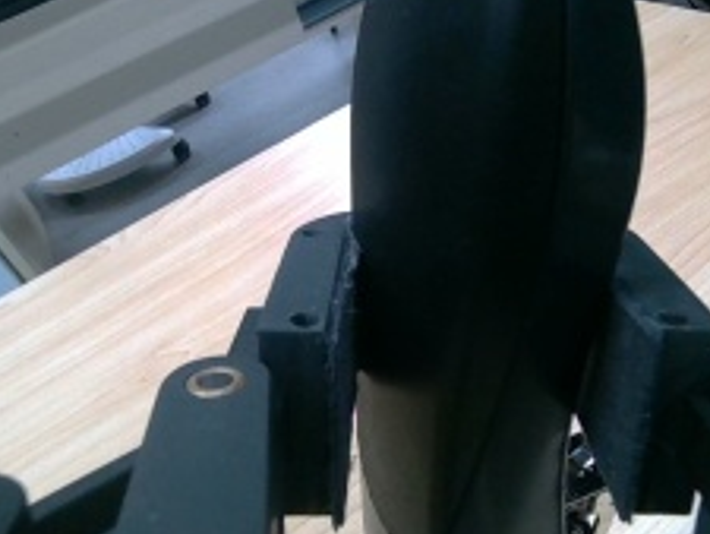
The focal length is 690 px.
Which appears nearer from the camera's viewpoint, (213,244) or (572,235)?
(572,235)

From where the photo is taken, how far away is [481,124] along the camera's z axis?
72mm

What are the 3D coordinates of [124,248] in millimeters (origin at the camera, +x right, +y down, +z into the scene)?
(-179, -15, 543)

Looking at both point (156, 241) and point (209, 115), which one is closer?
point (156, 241)

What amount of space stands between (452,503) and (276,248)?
15.67 inches

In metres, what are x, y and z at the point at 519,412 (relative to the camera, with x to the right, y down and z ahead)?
(0.020, 0.017, 0.082)

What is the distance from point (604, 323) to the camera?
8.3cm

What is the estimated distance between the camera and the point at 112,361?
0.441 m

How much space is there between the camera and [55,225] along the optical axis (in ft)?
6.372

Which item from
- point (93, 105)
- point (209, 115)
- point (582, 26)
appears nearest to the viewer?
point (582, 26)

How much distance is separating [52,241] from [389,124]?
1.978 meters

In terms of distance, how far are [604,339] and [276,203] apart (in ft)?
1.477

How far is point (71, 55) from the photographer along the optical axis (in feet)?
4.584

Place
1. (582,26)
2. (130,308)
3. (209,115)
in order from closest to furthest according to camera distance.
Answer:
(582,26)
(130,308)
(209,115)

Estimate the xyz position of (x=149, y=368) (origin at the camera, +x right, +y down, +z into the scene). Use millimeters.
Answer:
(-124, 61, 426)

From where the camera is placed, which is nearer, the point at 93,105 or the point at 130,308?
the point at 130,308

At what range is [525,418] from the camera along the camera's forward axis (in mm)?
83

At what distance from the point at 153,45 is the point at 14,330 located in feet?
3.682

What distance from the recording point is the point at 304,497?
8.1 cm

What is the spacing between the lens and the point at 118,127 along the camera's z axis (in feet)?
5.000

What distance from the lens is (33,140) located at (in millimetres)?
1427

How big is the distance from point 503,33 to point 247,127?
2043 mm

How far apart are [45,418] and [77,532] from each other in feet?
1.291
